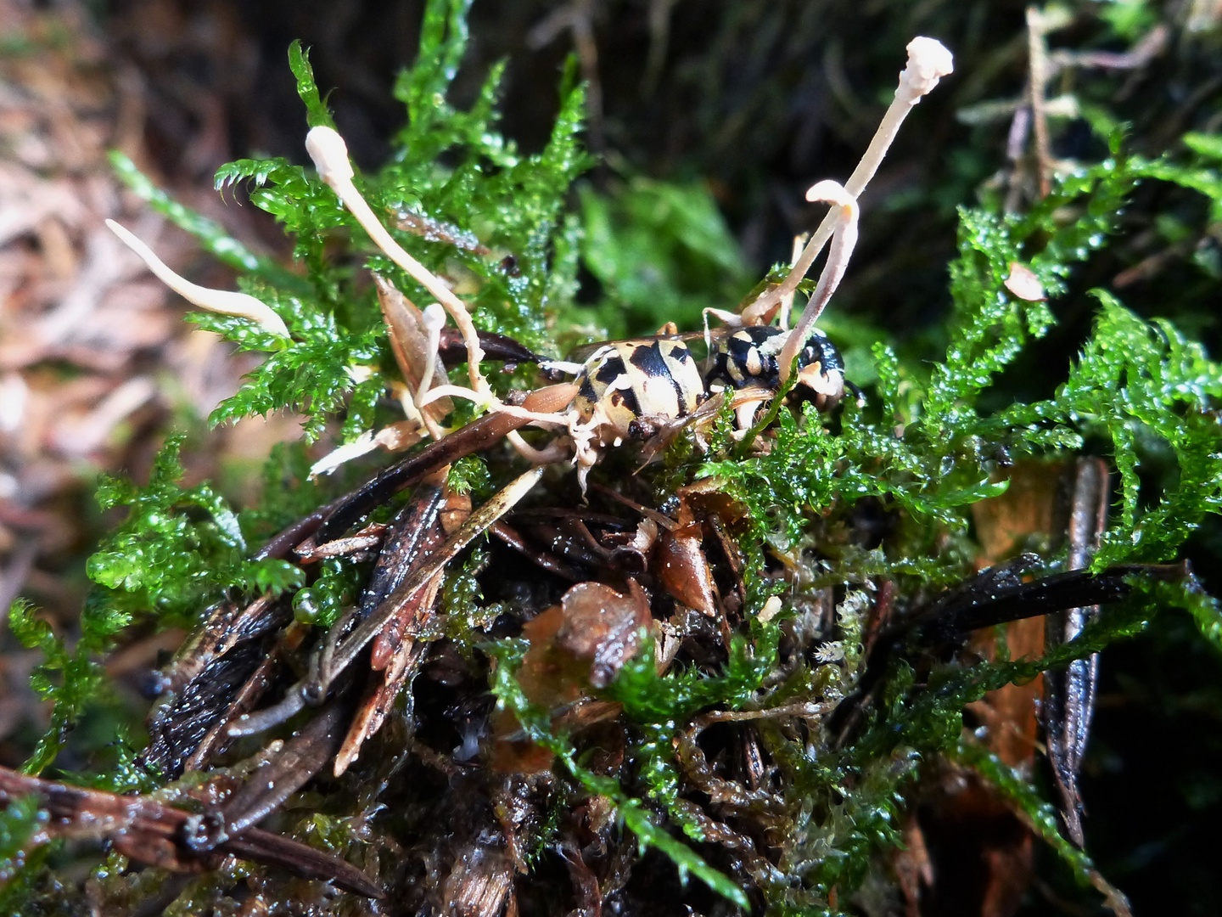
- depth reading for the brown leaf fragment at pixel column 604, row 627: 49 mm
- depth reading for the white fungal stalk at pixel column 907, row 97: 47 mm
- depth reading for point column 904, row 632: 59 mm
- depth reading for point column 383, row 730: 54 mm
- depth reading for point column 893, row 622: 59 mm
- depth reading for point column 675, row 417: 57 mm
